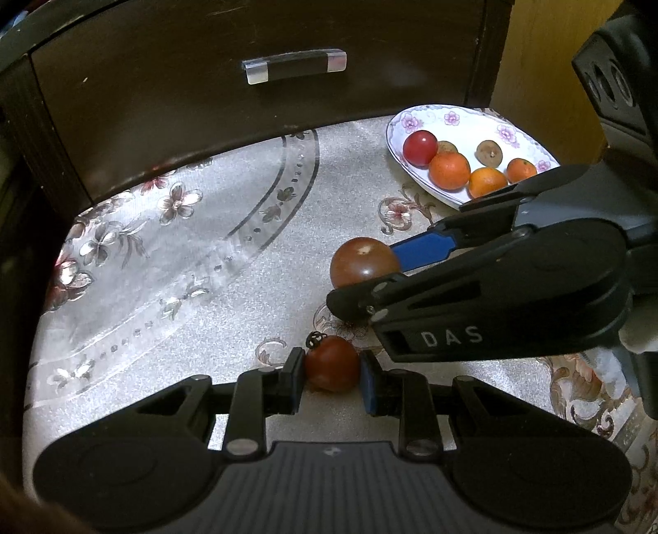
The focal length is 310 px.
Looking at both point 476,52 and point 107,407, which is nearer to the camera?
point 107,407

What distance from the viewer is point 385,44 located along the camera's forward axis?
230 millimetres

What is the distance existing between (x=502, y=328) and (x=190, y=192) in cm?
25.7

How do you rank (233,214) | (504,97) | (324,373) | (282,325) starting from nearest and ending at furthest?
1. (324,373)
2. (282,325)
3. (233,214)
4. (504,97)

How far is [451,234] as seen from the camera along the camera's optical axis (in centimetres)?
15.6

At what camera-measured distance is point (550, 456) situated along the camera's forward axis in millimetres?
47

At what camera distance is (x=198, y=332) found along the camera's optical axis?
176mm

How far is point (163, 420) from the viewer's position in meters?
0.064

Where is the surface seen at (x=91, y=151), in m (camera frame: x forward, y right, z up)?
(0.198, -0.221, 0.123)

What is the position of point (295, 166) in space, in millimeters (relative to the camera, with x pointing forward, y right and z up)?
(261, -32, 107)

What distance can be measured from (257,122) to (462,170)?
0.627ft

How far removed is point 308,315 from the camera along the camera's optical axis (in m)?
0.185

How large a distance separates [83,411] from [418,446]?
7.79 inches

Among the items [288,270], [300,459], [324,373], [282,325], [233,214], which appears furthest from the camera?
[233,214]

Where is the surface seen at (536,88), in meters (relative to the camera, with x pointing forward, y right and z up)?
(0.559, 0.558, 0.534)

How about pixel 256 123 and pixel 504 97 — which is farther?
pixel 504 97

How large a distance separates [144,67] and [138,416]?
0.845 ft

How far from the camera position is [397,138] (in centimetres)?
24.7

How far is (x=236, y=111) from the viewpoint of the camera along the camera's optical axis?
0.785 feet

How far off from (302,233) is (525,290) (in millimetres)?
172

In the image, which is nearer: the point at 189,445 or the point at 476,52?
the point at 189,445

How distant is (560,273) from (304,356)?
0.113 m

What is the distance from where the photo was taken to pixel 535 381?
15.7cm
